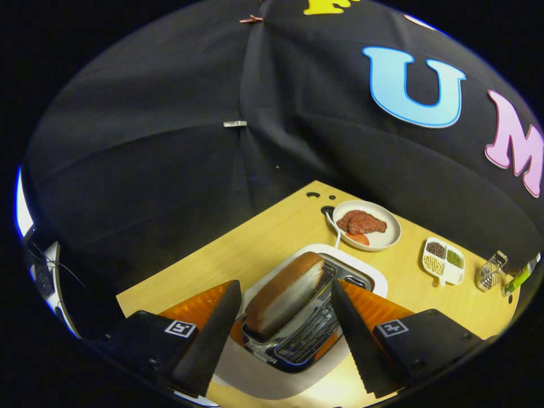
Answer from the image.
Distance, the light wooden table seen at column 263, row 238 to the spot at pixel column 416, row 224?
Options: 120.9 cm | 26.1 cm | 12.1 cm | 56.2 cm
56.2 cm
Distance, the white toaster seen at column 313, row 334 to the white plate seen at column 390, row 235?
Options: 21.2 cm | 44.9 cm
44.9 cm
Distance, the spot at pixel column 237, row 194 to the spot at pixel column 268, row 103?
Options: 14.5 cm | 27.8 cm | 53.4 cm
53.4 cm
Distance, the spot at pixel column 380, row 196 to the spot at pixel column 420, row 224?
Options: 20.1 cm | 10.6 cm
20.1 cm
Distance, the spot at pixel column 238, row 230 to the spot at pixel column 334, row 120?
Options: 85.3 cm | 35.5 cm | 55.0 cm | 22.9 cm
55.0 cm
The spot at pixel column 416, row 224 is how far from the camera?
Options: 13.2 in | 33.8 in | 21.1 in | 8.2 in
21.1 in
